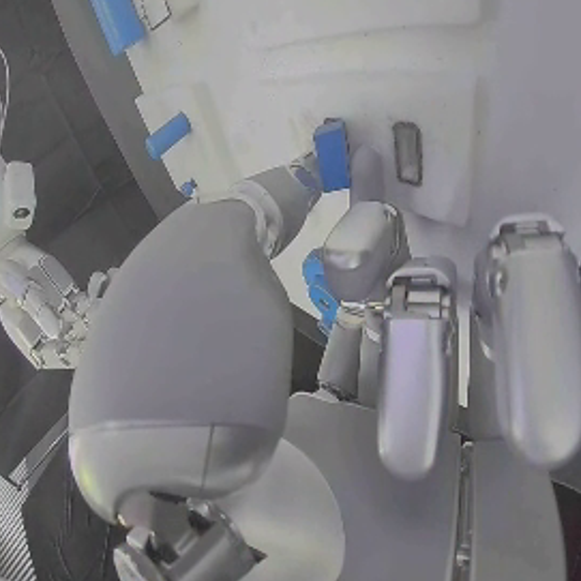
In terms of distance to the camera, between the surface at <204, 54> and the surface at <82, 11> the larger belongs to the surface at <82, 11>.
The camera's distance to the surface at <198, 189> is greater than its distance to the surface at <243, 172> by 59 millimetres.
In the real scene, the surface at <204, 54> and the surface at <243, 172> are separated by 80 millimetres, point to point.
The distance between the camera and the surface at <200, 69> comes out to 175 millimetres.
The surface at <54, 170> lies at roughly 775 millimetres from the camera.
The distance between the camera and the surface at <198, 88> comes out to 180 millimetres.
